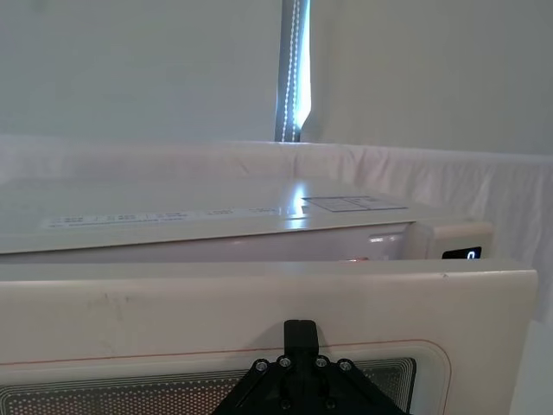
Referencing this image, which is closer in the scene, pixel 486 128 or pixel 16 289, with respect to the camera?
pixel 16 289

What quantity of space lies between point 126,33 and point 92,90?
12.9cm

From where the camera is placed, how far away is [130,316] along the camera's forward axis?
6.44 inches

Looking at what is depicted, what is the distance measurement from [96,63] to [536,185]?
1.076 metres

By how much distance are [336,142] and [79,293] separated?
31.27 inches

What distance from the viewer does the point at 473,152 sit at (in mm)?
787

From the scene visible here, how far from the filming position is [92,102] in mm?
662

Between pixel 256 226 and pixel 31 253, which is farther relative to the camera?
pixel 256 226

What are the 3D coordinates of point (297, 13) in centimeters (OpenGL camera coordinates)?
(4.2, 44.4, -77.9)

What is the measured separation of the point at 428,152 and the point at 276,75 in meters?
0.382

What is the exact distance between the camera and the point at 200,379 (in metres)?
0.171

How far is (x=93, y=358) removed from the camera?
16.3 centimetres

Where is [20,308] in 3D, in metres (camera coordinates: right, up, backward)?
(-0.120, -0.047, -0.157)

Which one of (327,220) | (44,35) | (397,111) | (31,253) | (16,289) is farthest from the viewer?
(397,111)

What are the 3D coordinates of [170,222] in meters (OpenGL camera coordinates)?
(-0.079, -0.011, -0.248)

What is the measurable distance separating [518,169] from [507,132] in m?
0.232

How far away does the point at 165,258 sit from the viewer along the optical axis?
0.216 m

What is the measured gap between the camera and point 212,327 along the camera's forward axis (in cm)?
16.9

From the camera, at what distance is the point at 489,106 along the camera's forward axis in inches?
38.44

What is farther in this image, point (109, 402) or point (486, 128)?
point (486, 128)

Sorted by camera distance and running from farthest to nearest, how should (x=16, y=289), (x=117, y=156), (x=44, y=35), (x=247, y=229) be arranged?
(x=44, y=35) > (x=117, y=156) > (x=247, y=229) > (x=16, y=289)

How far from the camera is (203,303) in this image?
16.8cm

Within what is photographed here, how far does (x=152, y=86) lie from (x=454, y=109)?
79.2 centimetres
